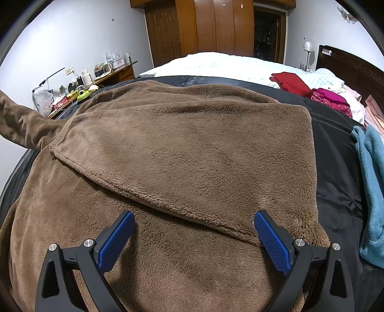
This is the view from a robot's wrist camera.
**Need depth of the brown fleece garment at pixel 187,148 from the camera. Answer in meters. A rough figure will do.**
0.15 m

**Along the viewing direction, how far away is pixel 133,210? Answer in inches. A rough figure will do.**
5 in

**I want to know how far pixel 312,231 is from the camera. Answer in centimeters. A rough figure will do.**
8 cm

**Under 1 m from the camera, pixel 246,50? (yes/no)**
no

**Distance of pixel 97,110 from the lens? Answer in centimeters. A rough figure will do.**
28 cm

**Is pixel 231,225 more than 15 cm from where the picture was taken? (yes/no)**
no

